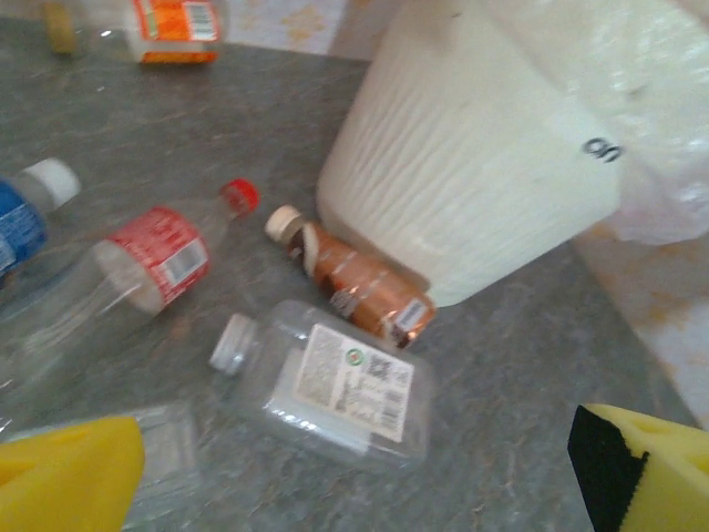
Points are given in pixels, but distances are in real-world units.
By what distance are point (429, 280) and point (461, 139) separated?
139 millimetres

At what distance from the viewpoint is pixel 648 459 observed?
6.9 cm

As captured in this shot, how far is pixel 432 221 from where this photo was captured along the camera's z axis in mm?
334

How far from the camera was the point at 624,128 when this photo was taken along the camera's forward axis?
0.770 ft

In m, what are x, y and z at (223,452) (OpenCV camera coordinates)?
(-0.086, 0.127, 0.297)

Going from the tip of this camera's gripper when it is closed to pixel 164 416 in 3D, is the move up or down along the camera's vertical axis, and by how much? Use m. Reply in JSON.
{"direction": "down", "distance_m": 0.048}

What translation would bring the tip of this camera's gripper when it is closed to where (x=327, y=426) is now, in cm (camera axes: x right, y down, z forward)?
(-1.5, 6.9, 19.1)

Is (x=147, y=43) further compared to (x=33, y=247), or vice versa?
(x=147, y=43)

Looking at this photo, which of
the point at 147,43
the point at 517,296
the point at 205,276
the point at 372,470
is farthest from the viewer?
the point at 517,296

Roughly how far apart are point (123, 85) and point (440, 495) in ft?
1.544

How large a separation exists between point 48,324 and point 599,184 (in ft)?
1.120

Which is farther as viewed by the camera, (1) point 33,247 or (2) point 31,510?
(1) point 33,247

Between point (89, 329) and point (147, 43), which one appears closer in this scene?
point (89, 329)

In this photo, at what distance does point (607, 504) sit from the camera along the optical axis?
0.265 feet

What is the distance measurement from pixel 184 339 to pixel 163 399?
0.150ft

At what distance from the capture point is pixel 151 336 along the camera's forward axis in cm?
31.5

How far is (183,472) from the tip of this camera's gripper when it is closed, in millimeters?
179

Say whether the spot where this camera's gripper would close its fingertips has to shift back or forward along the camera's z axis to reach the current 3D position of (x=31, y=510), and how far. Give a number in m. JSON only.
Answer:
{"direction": "back", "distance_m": 0.029}

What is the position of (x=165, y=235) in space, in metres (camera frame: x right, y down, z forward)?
(-0.123, -0.021, 0.290)

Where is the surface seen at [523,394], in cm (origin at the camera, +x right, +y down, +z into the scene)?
(17.9, 13.0, 44.4)

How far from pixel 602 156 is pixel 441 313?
235 mm

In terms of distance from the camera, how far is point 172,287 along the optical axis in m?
0.292

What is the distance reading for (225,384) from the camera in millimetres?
320

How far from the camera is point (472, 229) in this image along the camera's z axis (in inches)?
12.97

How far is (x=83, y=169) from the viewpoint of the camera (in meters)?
0.358

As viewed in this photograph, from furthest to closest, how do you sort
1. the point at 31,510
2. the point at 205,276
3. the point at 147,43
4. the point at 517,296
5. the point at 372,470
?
the point at 517,296, the point at 147,43, the point at 205,276, the point at 372,470, the point at 31,510

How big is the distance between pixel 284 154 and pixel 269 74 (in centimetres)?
13.1
